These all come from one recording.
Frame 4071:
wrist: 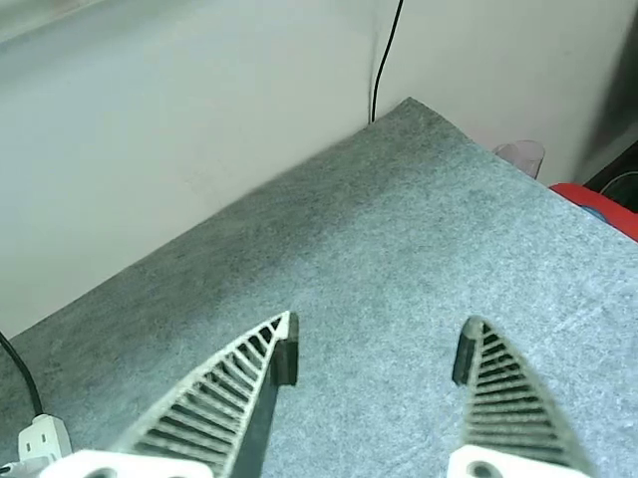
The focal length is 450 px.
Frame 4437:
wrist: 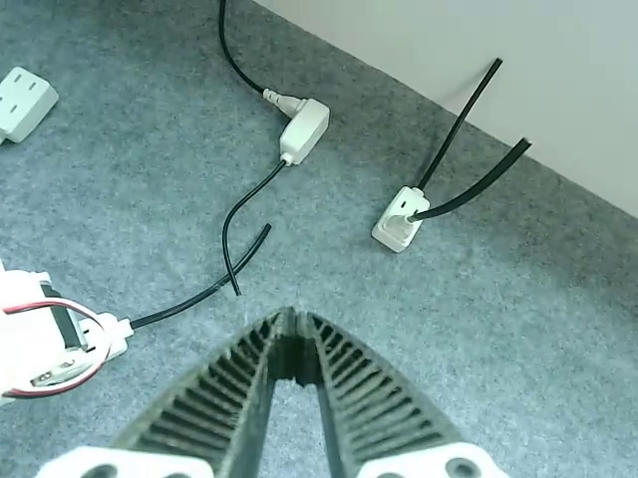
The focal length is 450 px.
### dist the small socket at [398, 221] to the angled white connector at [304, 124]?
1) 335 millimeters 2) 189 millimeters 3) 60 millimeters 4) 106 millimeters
4)

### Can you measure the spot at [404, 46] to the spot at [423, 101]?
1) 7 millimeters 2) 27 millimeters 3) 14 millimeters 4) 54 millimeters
4)

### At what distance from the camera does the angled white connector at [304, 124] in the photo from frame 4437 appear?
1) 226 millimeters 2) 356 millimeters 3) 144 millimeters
2)

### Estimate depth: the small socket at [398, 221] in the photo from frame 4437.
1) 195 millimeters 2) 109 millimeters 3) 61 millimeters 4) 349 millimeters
4)

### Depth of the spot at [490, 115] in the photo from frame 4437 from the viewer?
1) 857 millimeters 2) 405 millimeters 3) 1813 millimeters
2)

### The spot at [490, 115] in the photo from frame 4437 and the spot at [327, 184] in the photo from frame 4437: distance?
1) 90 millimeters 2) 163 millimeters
2)

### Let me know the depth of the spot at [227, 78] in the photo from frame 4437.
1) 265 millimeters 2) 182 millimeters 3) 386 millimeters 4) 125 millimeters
3)

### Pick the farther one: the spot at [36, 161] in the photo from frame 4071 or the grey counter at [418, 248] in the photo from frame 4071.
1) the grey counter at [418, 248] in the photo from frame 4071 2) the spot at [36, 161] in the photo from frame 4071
1)

